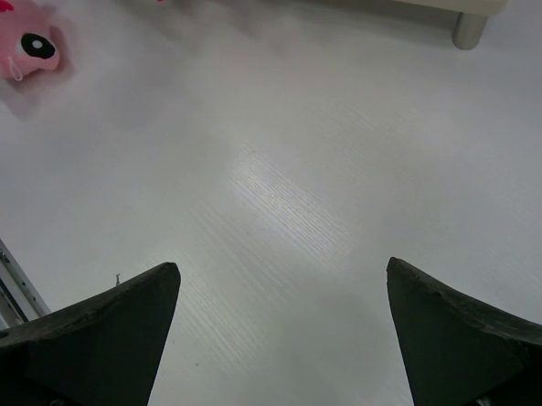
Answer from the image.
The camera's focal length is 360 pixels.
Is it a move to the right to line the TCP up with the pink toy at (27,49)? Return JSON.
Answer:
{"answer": false}
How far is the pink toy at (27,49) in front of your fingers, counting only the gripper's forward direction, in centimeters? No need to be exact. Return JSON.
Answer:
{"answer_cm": 32}
